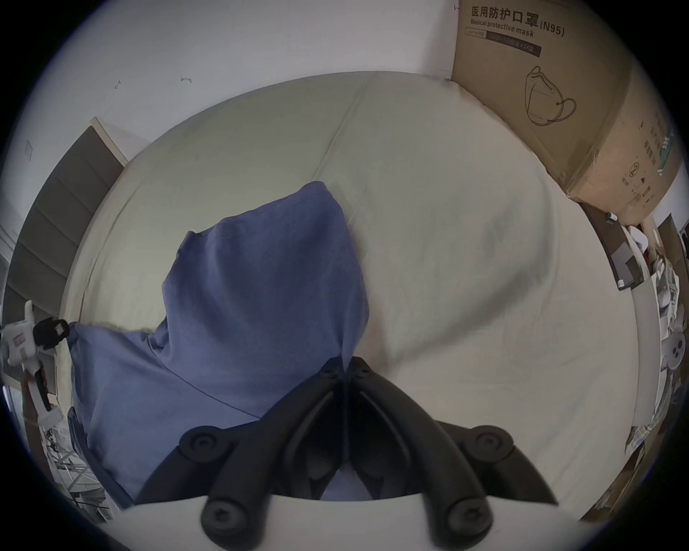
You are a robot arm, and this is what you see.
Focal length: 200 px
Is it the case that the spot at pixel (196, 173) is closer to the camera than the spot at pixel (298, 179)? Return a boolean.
false
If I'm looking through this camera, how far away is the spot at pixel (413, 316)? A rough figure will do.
roughly 130 millimetres
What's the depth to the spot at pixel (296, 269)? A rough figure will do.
roughly 152 millimetres
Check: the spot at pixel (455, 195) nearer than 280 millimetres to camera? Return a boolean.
true
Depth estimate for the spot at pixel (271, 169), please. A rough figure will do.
roughly 209 millimetres
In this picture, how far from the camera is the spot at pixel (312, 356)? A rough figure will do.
roughly 130 millimetres
